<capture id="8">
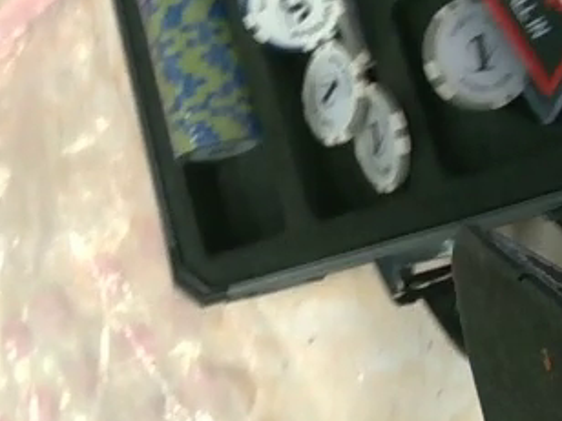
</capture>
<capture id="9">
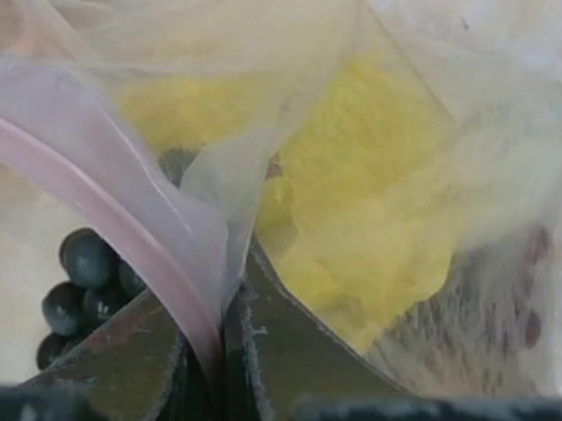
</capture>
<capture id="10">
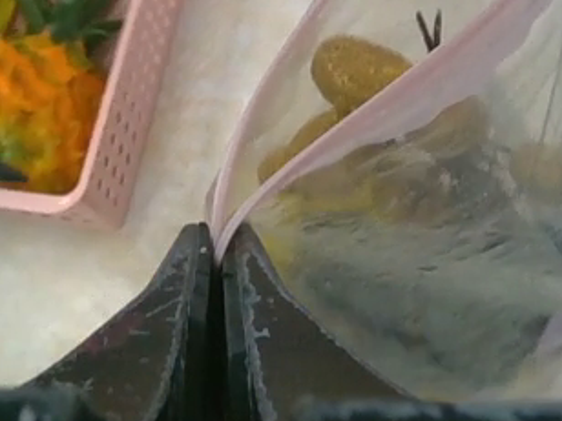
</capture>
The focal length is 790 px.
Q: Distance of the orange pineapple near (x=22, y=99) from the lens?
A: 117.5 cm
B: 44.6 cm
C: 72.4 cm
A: B: 44.6 cm
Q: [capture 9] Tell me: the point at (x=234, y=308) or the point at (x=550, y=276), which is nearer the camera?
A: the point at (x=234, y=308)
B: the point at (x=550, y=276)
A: A: the point at (x=234, y=308)
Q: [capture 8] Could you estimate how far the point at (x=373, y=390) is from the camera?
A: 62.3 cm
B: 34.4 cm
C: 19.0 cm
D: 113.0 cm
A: B: 34.4 cm
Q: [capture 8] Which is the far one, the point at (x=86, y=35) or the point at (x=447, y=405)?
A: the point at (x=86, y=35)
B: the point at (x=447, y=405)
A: A: the point at (x=86, y=35)
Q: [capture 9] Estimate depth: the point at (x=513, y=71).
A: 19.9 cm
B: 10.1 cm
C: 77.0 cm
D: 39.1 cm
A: D: 39.1 cm
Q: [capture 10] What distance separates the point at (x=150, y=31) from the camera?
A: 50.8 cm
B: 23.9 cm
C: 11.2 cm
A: A: 50.8 cm
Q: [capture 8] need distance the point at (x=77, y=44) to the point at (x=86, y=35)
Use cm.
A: 0.8 cm
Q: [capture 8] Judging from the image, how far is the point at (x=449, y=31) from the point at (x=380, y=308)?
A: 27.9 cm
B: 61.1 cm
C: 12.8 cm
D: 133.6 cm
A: C: 12.8 cm
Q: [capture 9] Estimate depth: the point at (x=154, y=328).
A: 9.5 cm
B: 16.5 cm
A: A: 9.5 cm
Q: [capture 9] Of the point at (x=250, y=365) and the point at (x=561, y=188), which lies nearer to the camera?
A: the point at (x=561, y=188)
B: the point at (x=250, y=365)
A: B: the point at (x=250, y=365)
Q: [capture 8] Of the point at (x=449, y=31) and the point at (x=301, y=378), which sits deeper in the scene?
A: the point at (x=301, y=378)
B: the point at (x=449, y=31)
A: A: the point at (x=301, y=378)
